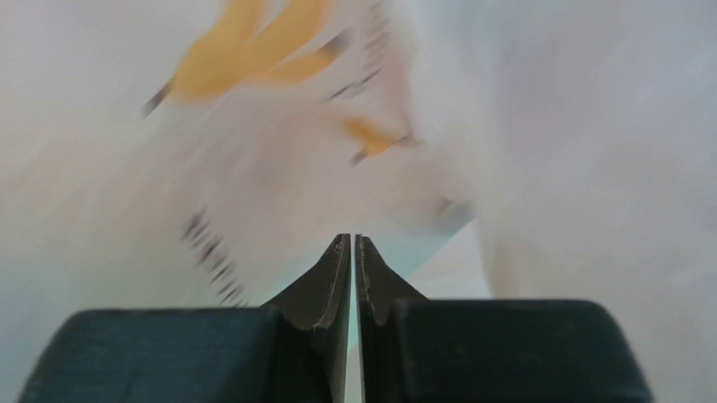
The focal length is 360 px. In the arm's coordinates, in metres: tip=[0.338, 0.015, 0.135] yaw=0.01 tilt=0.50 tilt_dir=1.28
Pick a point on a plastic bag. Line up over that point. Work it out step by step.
Plastic bag: pixel (583, 76)
Spot straight below the gripper: (328, 162)
Error right in the image ≈ 0.186 m
Error up in the image ≈ 0.054 m
Image right, in the arm's axes = (cos(yaw), sin(yaw)) = (cos(0.01), sin(0.01)) = (1.000, 0.010)
Image up, in the arm's axes = (-sin(yaw), cos(yaw)) = (-0.010, 1.000)
Move = error right × image right + error up × image up = 0.186 × (1.000, 0.010) + 0.054 × (-0.010, 1.000) = (0.185, 0.056) m
New position = tip + move = (0.338, 0.015) + (0.185, 0.056) = (0.523, 0.071) m
Length of the move = √(0.185² + 0.056²) = 0.193 m
Lined up before the move (within 0.02 m)? 0.193 ≥ 0.02, so no
